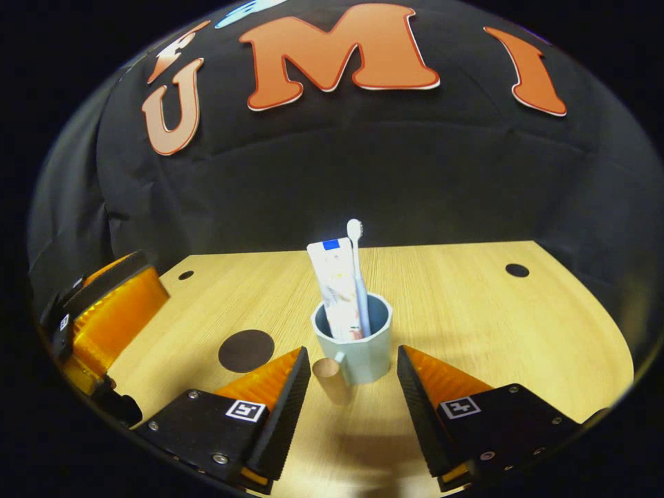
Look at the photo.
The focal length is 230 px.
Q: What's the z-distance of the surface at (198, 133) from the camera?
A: about 15.0 inches
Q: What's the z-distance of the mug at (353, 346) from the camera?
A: about 6.2 inches
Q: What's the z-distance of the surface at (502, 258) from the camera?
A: about 14.4 inches
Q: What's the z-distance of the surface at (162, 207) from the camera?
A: about 22.3 inches
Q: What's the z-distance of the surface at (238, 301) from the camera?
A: about 14.9 inches
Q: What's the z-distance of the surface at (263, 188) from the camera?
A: about 18.0 inches
